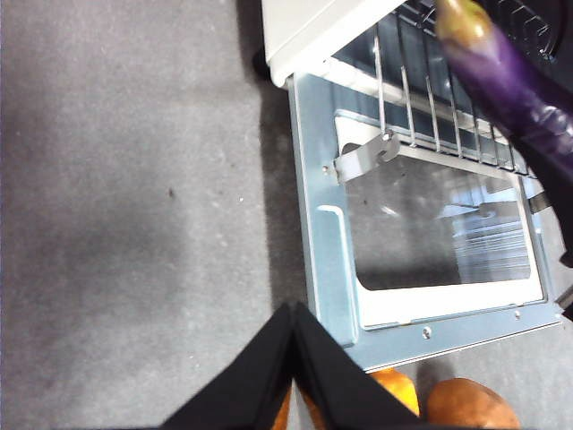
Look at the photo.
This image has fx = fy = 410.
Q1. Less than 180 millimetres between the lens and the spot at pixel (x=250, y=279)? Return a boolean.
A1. False

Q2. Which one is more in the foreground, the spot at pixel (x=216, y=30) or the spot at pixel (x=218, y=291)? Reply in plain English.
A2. The spot at pixel (x=218, y=291) is nearer the lens.

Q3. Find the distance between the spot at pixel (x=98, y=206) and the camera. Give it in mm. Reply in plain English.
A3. It's 189 millimetres away.

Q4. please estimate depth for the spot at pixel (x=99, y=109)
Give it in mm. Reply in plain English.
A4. Roughly 199 millimetres from the viewpoint.

